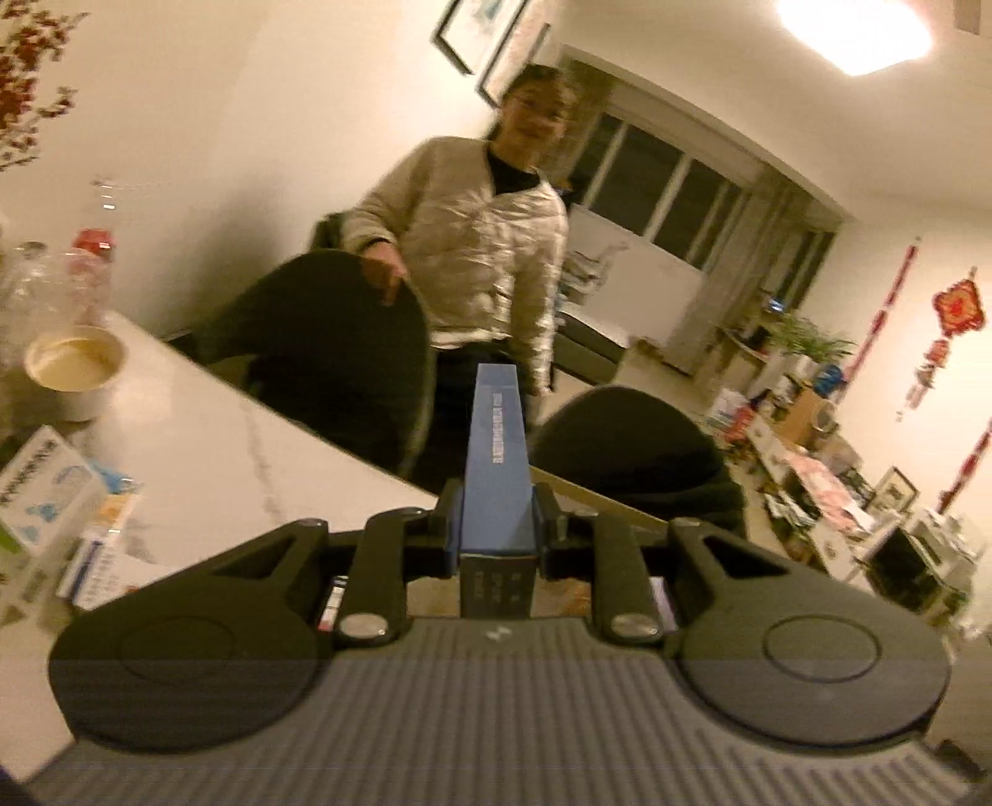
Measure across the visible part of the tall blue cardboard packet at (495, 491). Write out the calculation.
Actual size ≈ 1.9 cm
Opposite edges: (464, 491), (532, 491)
Size in the image = 532 - 464 = 68 px
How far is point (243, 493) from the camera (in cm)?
35.6
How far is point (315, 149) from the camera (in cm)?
96.8
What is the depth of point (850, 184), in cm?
269.9
